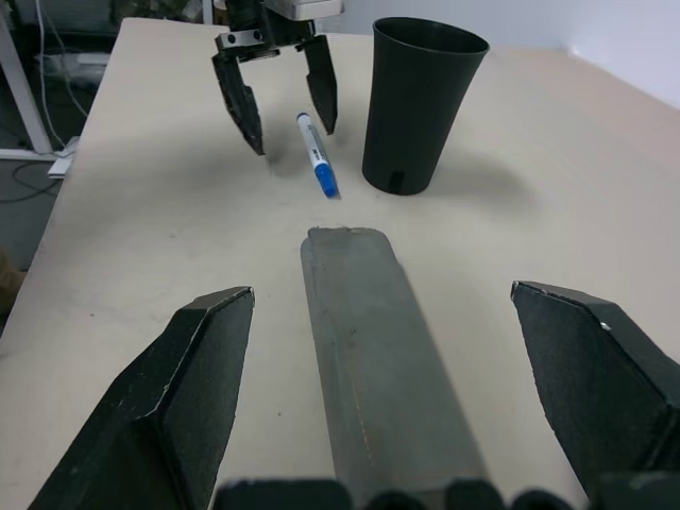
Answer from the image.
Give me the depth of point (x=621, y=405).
Point (x=621, y=405) sits about 6.6cm away.
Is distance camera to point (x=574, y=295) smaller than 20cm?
Yes
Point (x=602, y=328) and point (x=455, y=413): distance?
approx 11.6cm
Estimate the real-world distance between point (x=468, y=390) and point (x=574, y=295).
Around 13.4cm, point to point.
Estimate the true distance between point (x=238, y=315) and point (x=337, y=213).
~20.9cm
